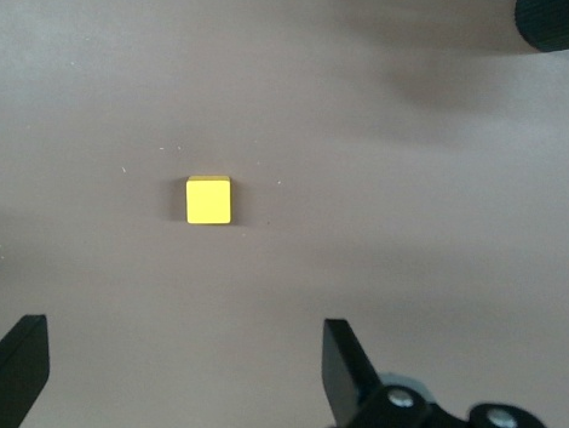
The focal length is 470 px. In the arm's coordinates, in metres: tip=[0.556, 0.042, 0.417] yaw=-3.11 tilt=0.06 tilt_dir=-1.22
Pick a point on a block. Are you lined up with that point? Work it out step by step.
Block: at (210, 200)
Where the gripper would land: (214, 192)
Offset right in the image ≈ -0.005 m
Offset up in the image ≈ -0.010 m
Image right, in the arm's axes = (cos(yaw), sin(yaw)) = (cos(-3.11), sin(-3.11)) = (-1.000, -0.032)
Image up, in the arm's axes = (-sin(yaw), cos(yaw)) = (0.032, -1.000)
Move = offset right * image right + offset up * image up = -0.005 * (-1.000, -0.032) + (-0.010) * (0.032, -1.000) = (0.005, 0.010) m
Target = tip + move = (0.556, 0.042) + (0.005, 0.010) = (0.561, 0.052) m
Distance to move = sqrt(0.005^2 + 0.010^2) = 0.011 m
Lined up (within 0.02 m)? 0.011 < 0.02, so yes
